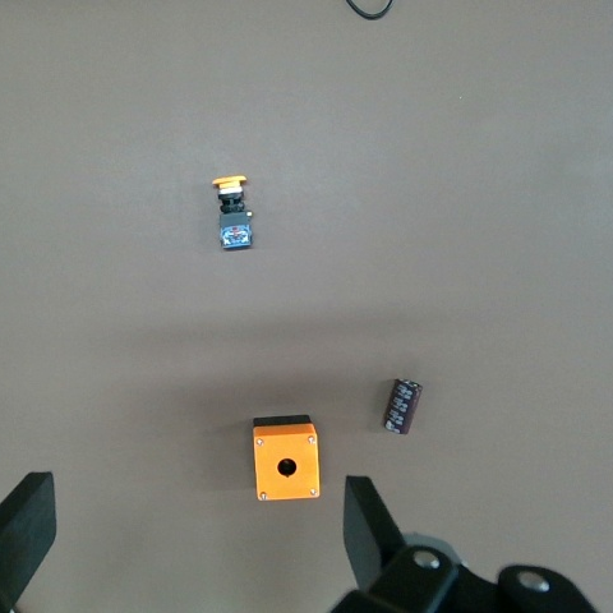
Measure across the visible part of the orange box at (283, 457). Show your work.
Real size ≈ 7.1 cm
Edges: (255, 459), (317, 456)
Size in pixels = √((317 − 255)² + (459 − 456)²) = 62 px
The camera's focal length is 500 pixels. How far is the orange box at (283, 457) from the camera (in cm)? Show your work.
Depth = focal length × real size ÷ size in pixels = 500 × 7.1 ÷ 62 = 57.3 cm
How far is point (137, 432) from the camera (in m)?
0.62
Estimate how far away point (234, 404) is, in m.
0.62
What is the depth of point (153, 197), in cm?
58.4
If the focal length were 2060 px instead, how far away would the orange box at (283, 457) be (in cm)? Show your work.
Depth = focal length × real size ÷ size in pixels = 2060 × 7.1 ÷ 62 = 235.9 cm
